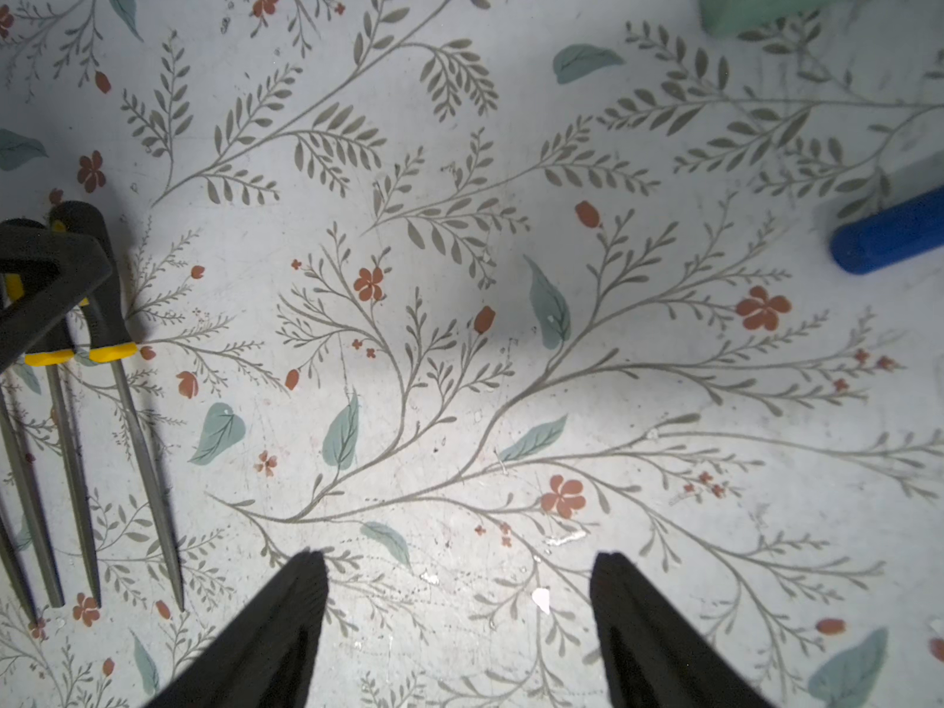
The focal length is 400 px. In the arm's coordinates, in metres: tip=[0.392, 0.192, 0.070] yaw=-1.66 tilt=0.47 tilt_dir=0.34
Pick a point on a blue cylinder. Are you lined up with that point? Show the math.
Blue cylinder: pixel (926, 220)
Where the gripper would land: (497, 478)
Gap right in the image: about 0.124 m
Gap up in the image: about 0.084 m
Image right, in the arm's axes = (cos(yaw), sin(yaw)) = (cos(-1.66), sin(-1.66)) = (-0.089, -0.996)
Image up, in the arm's axes = (-sin(yaw), cos(yaw)) = (0.996, -0.089)
Move = gap right * image right + gap up * image up = 0.124 * (-0.089, -0.996) + 0.084 * (0.996, -0.089) = (0.073, -0.131) m
New position = tip + move = (0.392, 0.192) + (0.073, -0.131) = (0.465, 0.061) m
Length of the move = sqrt(0.073^2 + (-0.131)^2) = 0.150 m
Lined up (within 0.02 m)? 0.150 >= 0.02, so no
